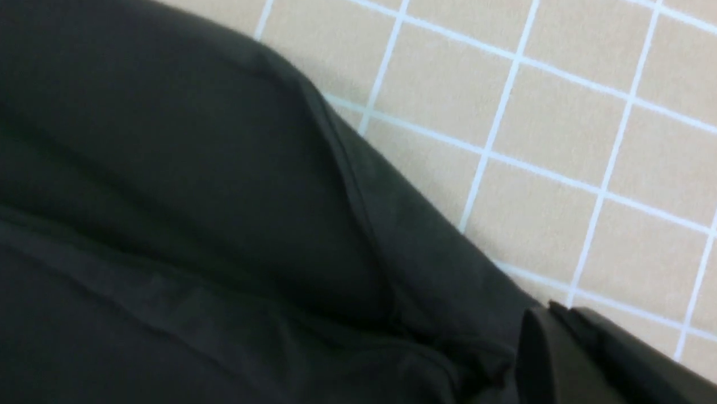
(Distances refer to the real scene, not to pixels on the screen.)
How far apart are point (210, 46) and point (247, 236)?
2.78 inches

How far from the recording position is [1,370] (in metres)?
0.182

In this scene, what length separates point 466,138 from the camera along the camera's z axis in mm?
196

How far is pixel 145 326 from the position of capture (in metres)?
0.182

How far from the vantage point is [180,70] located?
191mm

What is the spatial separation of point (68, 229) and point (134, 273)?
29 millimetres

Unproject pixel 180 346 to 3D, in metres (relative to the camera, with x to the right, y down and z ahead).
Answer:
(-0.063, 0.051, 0.182)

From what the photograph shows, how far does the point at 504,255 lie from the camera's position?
19.4cm

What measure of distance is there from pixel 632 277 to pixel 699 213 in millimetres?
37

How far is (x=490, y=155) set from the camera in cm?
19.7

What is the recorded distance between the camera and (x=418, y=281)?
18.3cm

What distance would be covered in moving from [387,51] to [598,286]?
0.121m

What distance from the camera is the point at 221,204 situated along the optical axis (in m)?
0.188

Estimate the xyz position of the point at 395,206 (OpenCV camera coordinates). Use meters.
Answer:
(0.014, 0.002, 0.185)

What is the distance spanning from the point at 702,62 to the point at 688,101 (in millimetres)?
17

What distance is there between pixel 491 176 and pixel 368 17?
76 mm

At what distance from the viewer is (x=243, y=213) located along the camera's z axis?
18.8cm

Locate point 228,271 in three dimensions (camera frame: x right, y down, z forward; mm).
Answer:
(-47, 25, 187)
